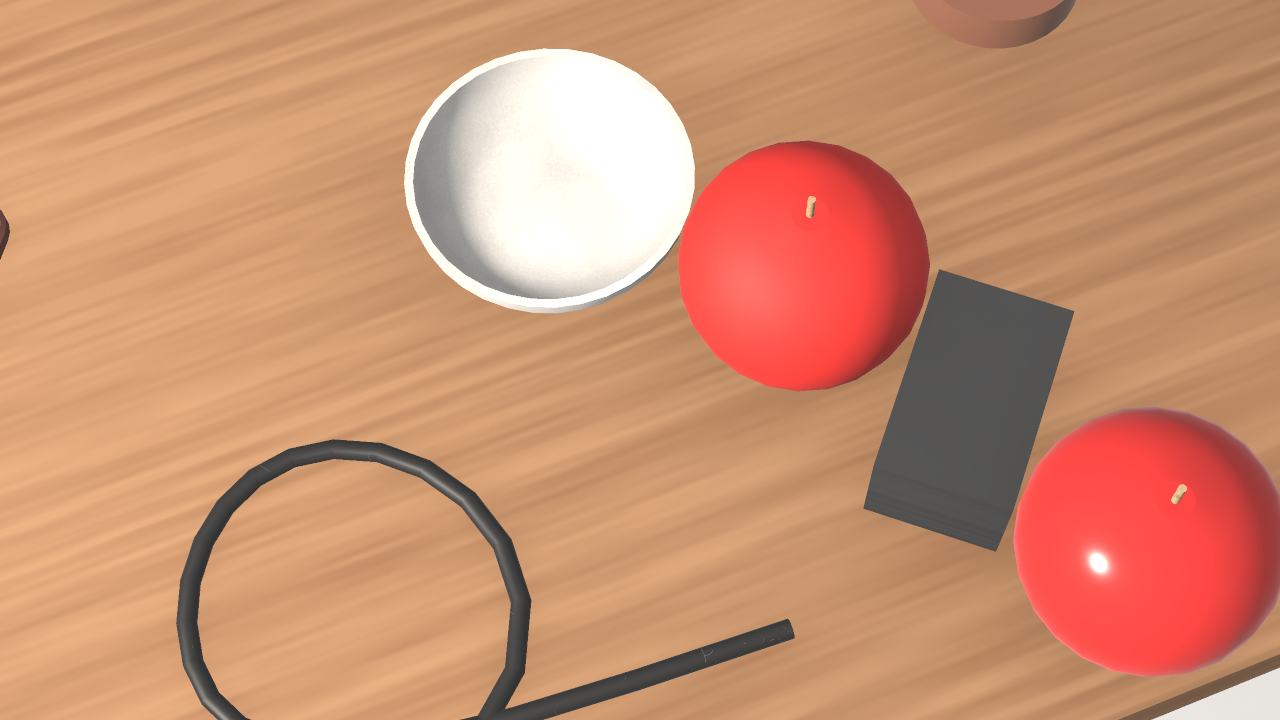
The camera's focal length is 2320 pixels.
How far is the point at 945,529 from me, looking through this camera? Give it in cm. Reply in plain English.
75.5 cm.
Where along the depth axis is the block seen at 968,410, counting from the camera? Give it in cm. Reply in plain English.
Approximately 73.4 cm.
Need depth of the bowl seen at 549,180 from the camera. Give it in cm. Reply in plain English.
That's 80.8 cm.
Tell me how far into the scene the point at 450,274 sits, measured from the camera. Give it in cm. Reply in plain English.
Looks like 76.5 cm.
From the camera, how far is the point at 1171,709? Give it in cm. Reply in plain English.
Its depth is about 76.1 cm.
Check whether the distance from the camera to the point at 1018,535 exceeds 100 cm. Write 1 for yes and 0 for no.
0
